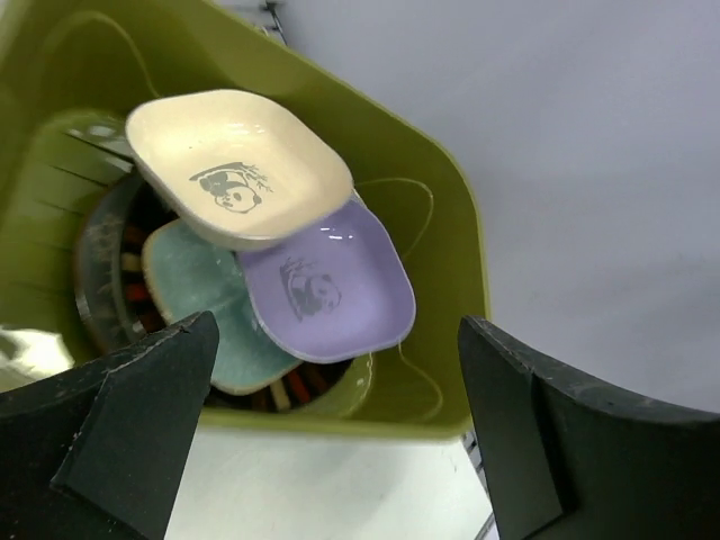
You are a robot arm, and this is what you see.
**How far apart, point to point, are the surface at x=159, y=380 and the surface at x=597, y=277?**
18.1 inches.

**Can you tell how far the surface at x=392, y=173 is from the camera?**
18.0 inches.

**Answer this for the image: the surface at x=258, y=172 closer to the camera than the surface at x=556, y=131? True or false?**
True.

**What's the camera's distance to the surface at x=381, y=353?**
18.9 inches.

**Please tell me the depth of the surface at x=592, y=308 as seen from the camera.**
18.4 inches.

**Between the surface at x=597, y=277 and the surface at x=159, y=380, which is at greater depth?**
The surface at x=597, y=277.

